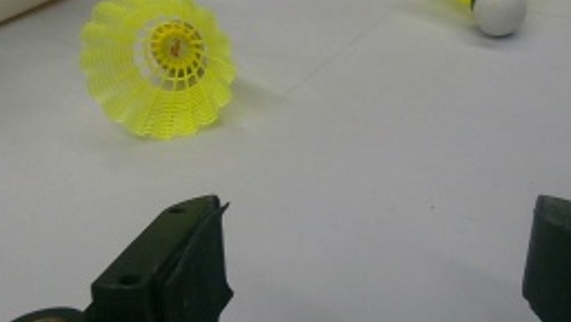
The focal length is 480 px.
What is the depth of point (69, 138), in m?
0.232
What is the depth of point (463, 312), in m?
0.141
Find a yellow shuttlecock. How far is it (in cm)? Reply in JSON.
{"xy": [156, 63], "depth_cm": 24.6}
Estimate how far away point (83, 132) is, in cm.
23.5
